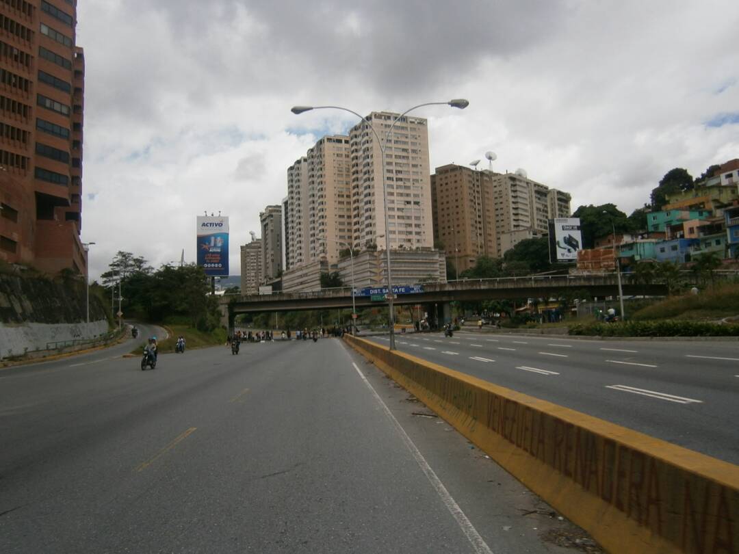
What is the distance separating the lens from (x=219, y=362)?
1126 inches

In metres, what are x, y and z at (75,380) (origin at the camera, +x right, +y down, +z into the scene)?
(-10.31, 3.64, 19.72)

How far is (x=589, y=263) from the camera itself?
48812mm

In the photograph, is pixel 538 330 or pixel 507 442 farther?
pixel 538 330

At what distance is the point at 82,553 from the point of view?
4176 millimetres

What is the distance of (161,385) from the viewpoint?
17.1 metres

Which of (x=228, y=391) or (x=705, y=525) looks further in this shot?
(x=228, y=391)

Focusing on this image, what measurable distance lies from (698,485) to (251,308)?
246 feet

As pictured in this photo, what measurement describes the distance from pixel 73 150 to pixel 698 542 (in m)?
90.6

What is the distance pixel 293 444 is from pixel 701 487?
5691 mm

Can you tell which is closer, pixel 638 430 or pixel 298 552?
pixel 298 552

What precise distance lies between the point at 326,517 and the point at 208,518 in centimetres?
104

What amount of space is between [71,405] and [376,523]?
10659mm

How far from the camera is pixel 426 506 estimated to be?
513 cm

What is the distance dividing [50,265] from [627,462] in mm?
68197

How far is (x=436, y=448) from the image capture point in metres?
7.57

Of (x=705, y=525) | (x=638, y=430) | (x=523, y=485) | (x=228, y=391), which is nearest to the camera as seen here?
(x=705, y=525)

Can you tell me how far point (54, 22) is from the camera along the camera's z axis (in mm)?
61719

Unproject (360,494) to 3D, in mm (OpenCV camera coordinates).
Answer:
(-84, 2137, 5531)

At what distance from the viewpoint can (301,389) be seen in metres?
14.9

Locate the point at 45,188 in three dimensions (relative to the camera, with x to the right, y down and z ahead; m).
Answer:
(-35.20, -9.63, 61.09)

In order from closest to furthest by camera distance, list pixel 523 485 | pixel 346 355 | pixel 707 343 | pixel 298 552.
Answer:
pixel 298 552, pixel 523 485, pixel 707 343, pixel 346 355

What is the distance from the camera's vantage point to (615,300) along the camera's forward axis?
6512 centimetres
